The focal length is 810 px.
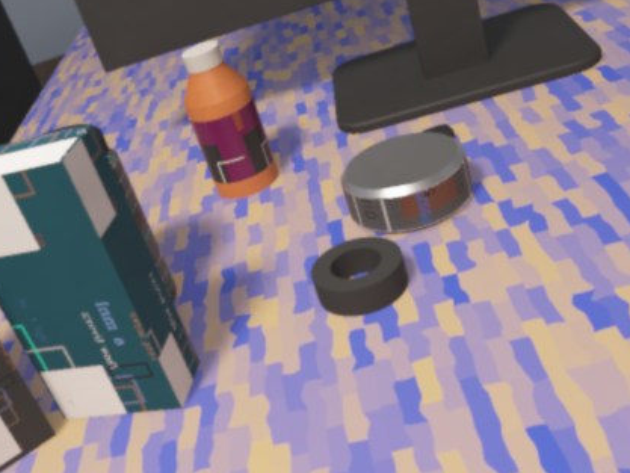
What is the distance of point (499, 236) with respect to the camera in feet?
1.70

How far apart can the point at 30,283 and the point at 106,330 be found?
0.156 ft

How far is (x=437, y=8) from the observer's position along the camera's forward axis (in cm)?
70.4

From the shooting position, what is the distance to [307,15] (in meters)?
1.06

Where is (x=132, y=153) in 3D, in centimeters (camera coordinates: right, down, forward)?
(-18.9, -8.6, 82.7)

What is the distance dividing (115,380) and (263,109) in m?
0.43

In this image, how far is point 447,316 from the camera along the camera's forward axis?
1.521ft

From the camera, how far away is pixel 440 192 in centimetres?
53.5

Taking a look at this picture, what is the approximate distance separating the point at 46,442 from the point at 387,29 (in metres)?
0.62

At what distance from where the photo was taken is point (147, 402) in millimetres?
457

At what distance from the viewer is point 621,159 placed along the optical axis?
553 millimetres

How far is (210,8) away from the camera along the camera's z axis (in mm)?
723

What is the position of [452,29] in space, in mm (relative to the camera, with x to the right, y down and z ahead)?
(115, -176, 713)
